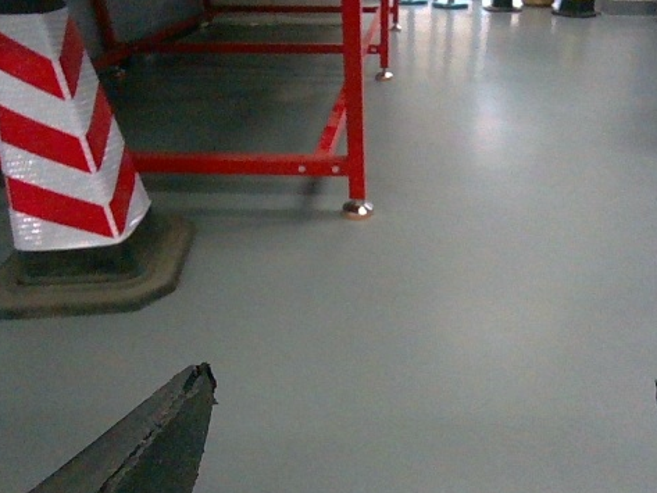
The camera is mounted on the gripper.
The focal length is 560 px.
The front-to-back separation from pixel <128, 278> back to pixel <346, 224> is 22.1cm.
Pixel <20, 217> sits 108.9cm from the camera.
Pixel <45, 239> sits 110.5cm from the camera.
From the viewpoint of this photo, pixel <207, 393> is 10.5cm away.
